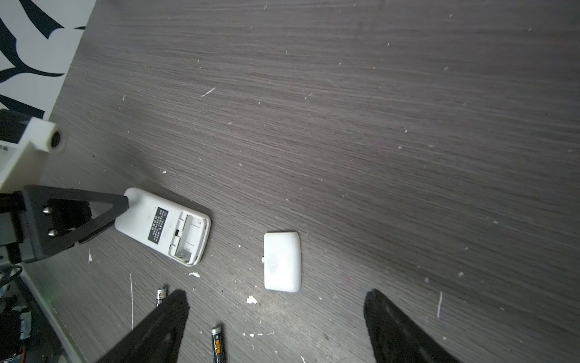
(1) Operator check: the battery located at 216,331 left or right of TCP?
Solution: left
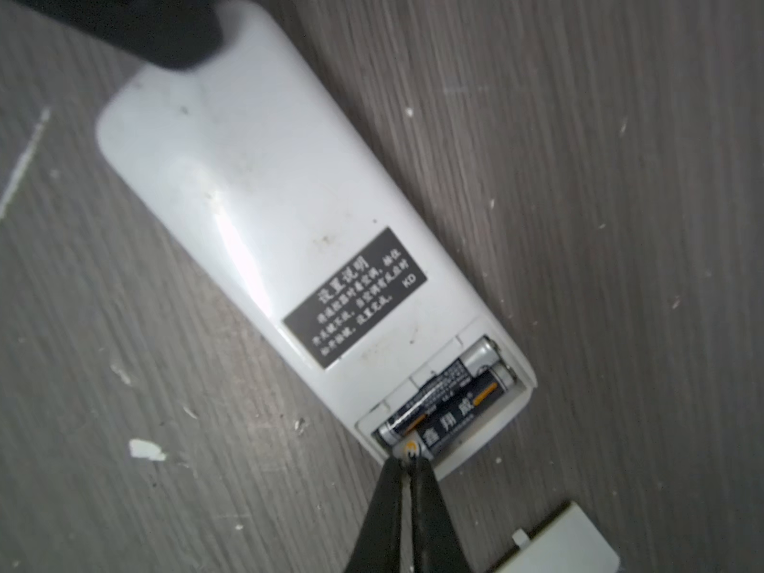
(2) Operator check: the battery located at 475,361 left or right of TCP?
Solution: right
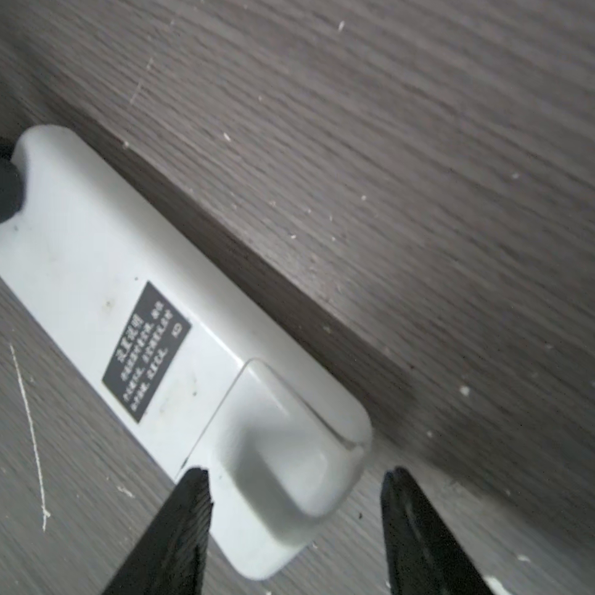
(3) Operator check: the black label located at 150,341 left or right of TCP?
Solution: left
